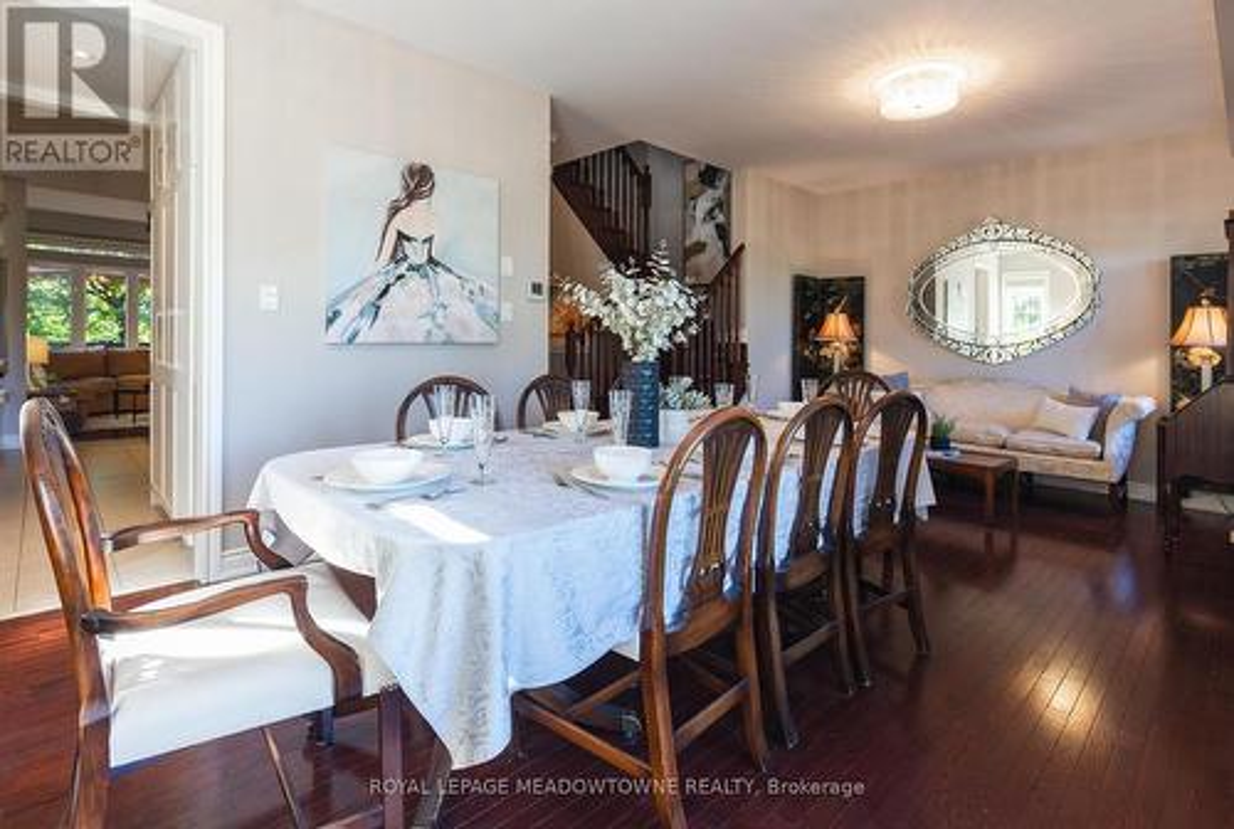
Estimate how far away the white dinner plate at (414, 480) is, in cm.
166.8
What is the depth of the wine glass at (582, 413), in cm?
247.9
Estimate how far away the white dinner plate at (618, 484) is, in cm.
170.8
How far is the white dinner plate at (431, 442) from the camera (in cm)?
225.9
